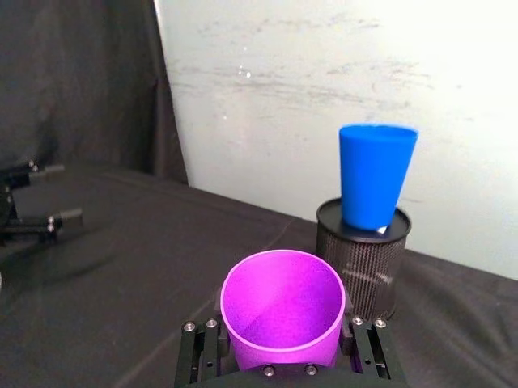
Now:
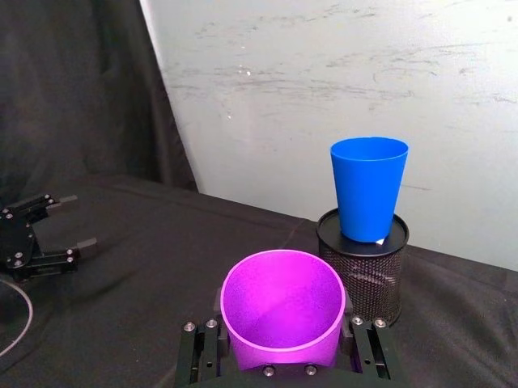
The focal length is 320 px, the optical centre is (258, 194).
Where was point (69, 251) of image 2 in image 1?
[50, 219]
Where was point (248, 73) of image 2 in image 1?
[247, 74]
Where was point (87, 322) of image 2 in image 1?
[61, 301]
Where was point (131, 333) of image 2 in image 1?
[109, 315]
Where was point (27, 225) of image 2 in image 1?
[7, 190]
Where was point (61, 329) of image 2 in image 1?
[31, 307]
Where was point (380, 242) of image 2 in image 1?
[382, 230]
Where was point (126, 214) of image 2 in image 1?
[112, 201]
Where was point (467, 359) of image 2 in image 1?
[463, 357]
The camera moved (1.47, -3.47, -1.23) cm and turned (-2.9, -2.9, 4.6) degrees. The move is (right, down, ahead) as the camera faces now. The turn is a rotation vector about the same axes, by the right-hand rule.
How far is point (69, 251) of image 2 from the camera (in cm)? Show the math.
In image 1: (50, 219)
Lens distortion: small
Without the rotation = (50, 219) rotated by (2.9, 2.9, -4.6) degrees = (75, 218)
Disparity in y = 218 − 251 = -33 px
Pixels from centre = 218 − 194 = 24 px
Depth = (focal length × move down − pixels from centre × move ahead) ÷ disparity = (320 × (-3.47) − 24 × (-1.23)) ÷ (-33) = (-1110.4 − (-29.52)) ÷ (-33) = -1080.88 ÷ (-33) = 32.8 cm
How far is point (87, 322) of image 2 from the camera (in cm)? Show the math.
In image 1: (61, 301)
Lens distortion: small
Without the rotation = (61, 301) rotated by (2.9, 2.9, -4.6) degrees = (94, 295)
Disparity in y = 295 − 322 = -27 px
Pixels from centre = 295 − 194 = 101 px
Depth = (focal length × move down − pixels from centre × move ahead) ÷ disparity = (320 × (-3.47) − 101 × (-1.23)) ÷ (-27) = (-1110.4 − (-124.23)) ÷ (-27) = -986.17 ÷ (-27) = 36.5 cm
